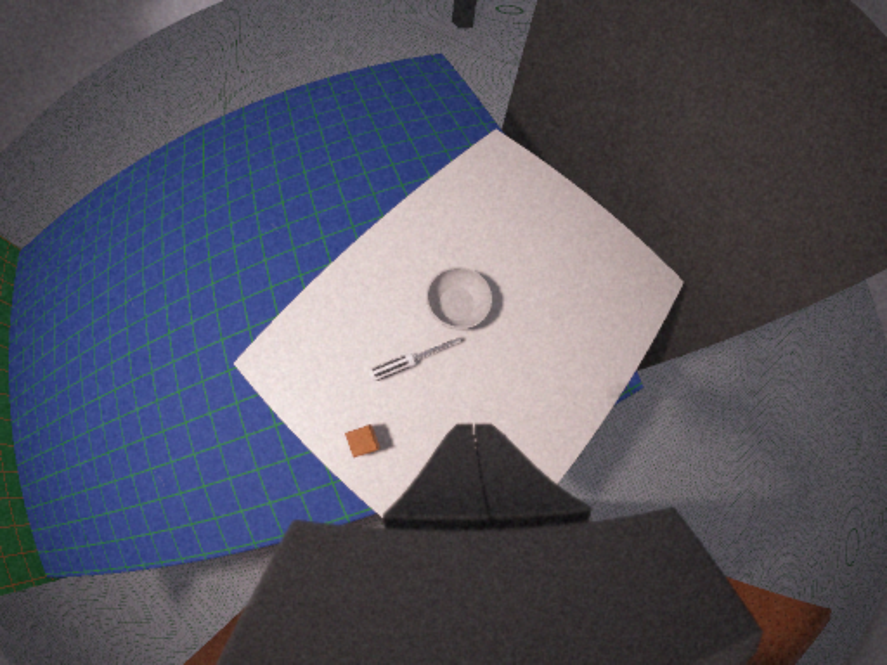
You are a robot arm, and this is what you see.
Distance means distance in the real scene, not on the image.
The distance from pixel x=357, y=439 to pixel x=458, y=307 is 8.2 inches.
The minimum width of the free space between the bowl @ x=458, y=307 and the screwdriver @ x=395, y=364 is 0.4 inches.
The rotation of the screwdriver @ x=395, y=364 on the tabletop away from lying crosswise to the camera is 24°.
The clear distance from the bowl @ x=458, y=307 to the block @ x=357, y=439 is 5.8 inches.
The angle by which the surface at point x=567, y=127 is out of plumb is 0°.
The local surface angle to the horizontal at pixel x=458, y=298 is 0°.
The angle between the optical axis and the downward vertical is 16°.
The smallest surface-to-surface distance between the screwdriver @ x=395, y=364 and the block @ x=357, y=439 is 2.1 inches.
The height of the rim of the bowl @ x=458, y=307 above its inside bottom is 1.0 inches.
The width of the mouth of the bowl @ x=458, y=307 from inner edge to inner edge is 3.0 inches.
